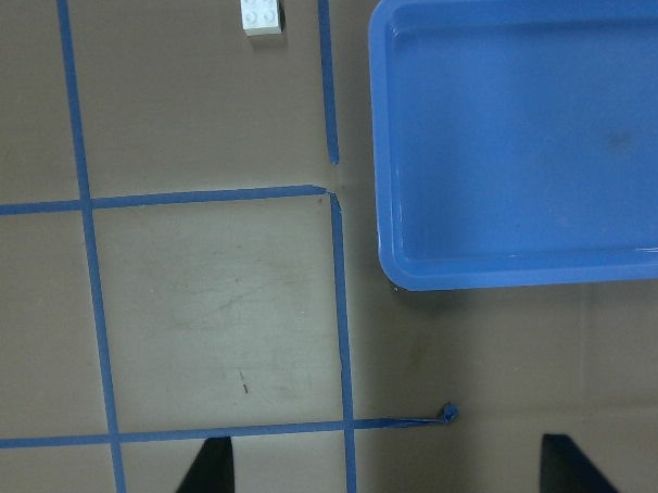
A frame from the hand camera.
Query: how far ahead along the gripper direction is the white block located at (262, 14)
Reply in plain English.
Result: Projected onto the approach axis, the distance from the fingertips to the white block located at (262, 14) comes to 315 millimetres.
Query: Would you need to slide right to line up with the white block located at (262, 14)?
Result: no
